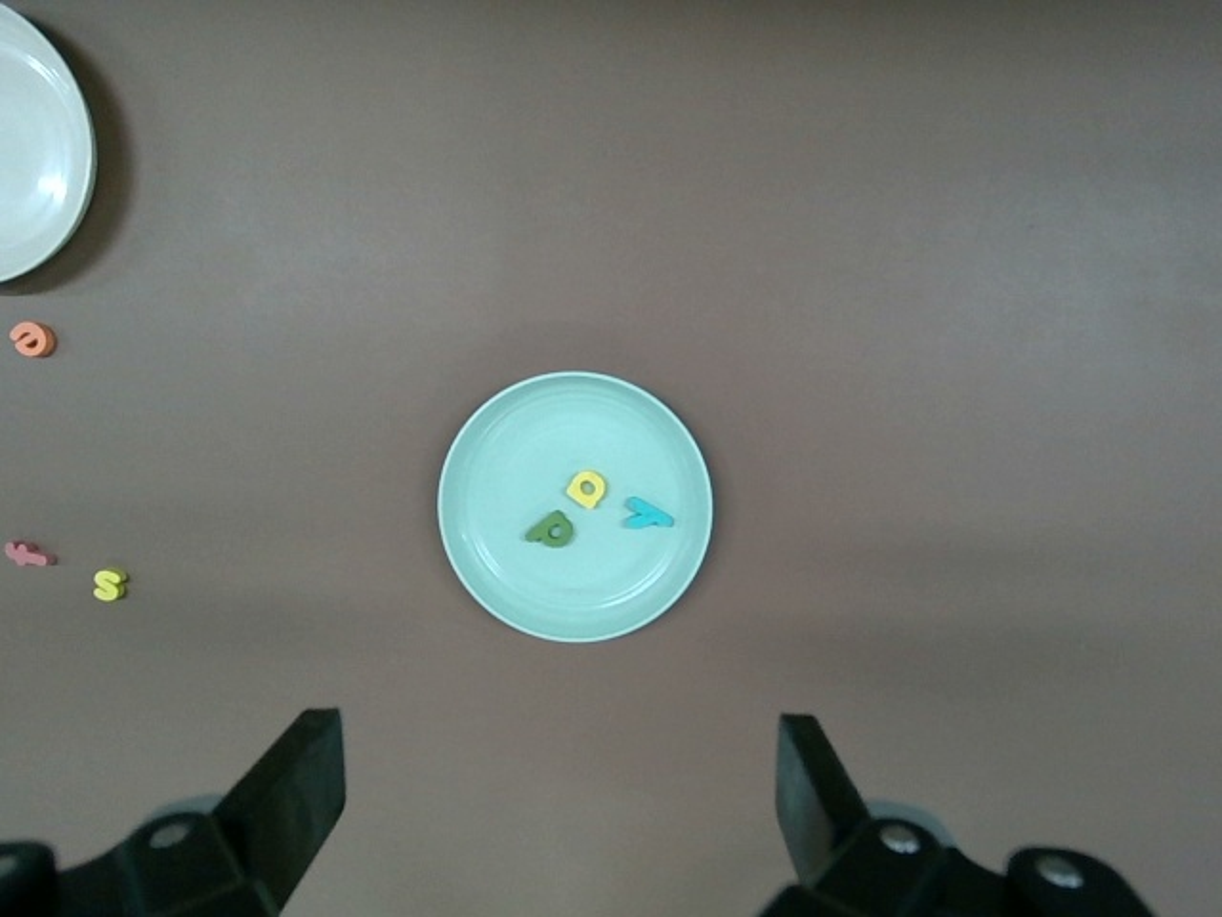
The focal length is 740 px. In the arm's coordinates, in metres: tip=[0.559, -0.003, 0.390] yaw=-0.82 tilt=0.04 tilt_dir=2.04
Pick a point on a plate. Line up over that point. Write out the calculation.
Plate: pixel (596, 577)
Spot straight below the gripper: (618, 487)
Error right in the image ≈ -0.017 m
Error up in the image ≈ -0.069 m
Image right, in the arm's axes = (cos(yaw), sin(yaw)) = (cos(-0.82), sin(-0.82)) = (0.682, -0.731)
Image up, in the arm's axes = (-sin(yaw), cos(yaw)) = (0.731, 0.682)
Move = error right * image right + error up * image up = -0.017 * (0.682, -0.731) + (-0.069) * (0.731, 0.682) = (-0.062, -0.035) m
New position = tip + move = (0.559, -0.003) + (-0.062, -0.035) = (0.497, -0.038) m
Length of the move = sqrt((-0.062)^2 + (-0.035)^2) = 0.071 m
Lined up to begin with (within 0.02 m)? 0.071 >= 0.02, so no
